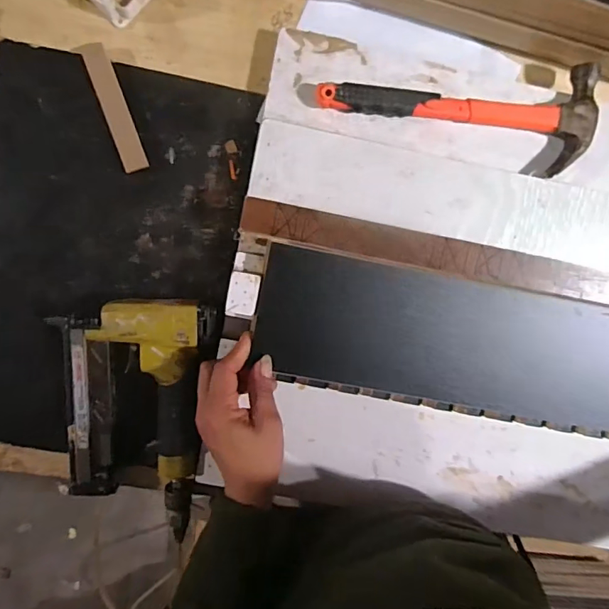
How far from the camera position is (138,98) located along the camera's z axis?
1.386 feet

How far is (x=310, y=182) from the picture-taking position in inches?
16.41

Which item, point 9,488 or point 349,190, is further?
point 9,488

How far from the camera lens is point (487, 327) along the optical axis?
17.52 inches

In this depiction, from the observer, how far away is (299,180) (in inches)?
16.34

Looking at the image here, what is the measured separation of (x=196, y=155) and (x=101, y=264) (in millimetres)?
142

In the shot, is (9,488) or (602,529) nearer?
(602,529)

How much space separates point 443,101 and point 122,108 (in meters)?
0.288

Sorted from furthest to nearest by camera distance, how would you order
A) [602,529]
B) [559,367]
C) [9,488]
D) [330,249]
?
[9,488]
[602,529]
[559,367]
[330,249]

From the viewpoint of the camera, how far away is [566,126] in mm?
426

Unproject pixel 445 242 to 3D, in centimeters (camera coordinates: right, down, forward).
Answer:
(12.3, -5.6, 42.0)

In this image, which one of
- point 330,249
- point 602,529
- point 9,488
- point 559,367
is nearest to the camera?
point 330,249

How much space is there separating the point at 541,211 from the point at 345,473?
31.1 centimetres

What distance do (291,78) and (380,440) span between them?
355 millimetres

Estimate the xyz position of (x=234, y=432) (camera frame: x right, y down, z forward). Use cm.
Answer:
(-5.6, 10.1, 37.4)

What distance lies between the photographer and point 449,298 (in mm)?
433

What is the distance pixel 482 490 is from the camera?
490mm

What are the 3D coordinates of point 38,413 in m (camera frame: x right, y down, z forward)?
(-0.275, 0.112, 0.477)

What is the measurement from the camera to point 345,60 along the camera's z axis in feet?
1.377

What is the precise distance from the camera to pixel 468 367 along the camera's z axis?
1.482ft

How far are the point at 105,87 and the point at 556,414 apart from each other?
0.523 m

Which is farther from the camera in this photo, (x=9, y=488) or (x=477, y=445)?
(x=9, y=488)

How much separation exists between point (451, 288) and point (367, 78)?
0.203m
